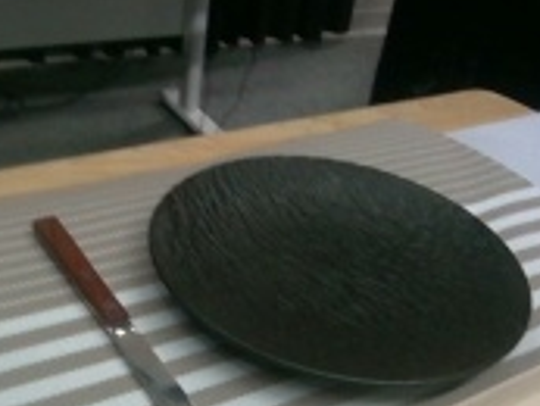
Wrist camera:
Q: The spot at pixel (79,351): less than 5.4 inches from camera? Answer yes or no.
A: No
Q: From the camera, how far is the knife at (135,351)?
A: Approximately 12.4 inches
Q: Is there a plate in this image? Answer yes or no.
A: Yes
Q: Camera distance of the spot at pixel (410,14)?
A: Approximately 64.6 inches
